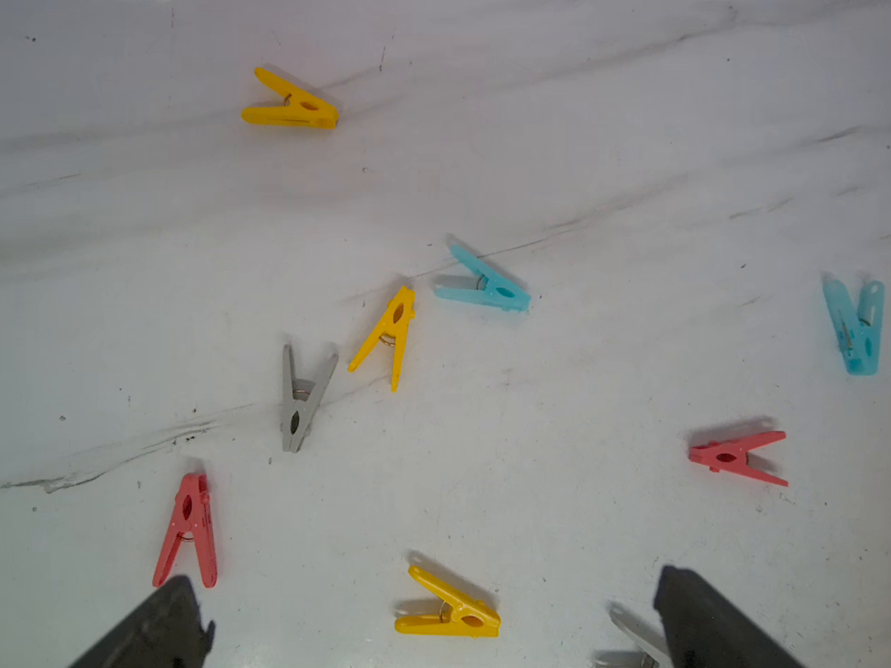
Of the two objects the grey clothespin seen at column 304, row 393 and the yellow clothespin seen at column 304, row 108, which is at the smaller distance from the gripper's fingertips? the grey clothespin
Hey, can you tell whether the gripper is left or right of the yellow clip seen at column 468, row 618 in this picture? left
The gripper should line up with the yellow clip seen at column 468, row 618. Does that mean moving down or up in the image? down
